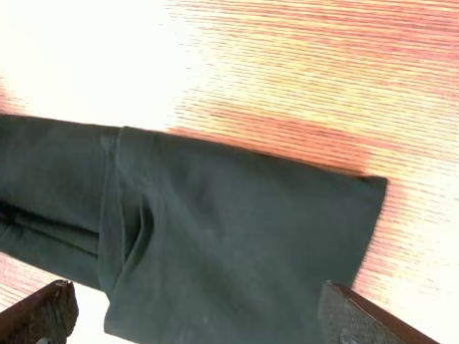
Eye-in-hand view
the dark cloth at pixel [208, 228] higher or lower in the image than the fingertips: higher
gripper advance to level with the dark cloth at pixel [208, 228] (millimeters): 103
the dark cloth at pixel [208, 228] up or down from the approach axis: down
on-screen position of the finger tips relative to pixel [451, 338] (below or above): above
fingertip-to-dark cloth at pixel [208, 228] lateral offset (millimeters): right by 6
